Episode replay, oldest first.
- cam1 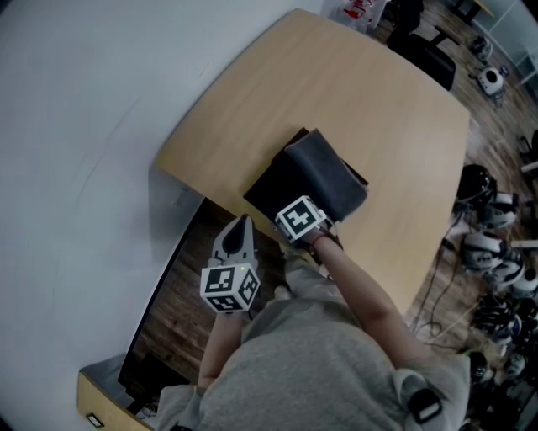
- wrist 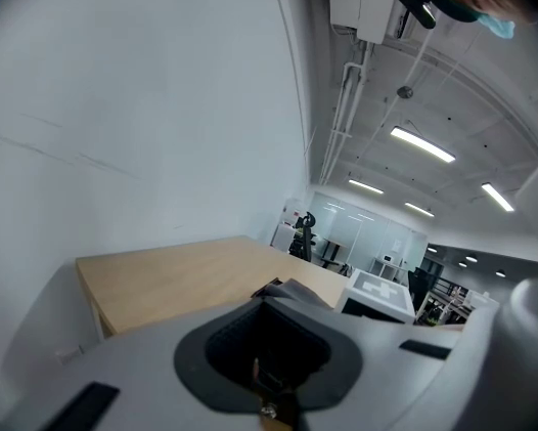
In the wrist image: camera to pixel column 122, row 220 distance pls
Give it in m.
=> Maybe 0.30 m.
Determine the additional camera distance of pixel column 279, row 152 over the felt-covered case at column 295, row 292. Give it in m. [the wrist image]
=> Approximately 0.96 m.
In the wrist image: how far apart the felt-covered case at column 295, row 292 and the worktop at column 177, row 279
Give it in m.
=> Around 0.28 m.
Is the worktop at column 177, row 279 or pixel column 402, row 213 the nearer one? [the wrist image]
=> That would be the worktop at column 177, row 279.
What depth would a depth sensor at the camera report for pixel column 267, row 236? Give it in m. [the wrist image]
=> The camera is 1.87 m from pixel column 267, row 236.
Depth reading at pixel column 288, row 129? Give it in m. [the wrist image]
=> The camera is 1.27 m from pixel column 288, row 129.
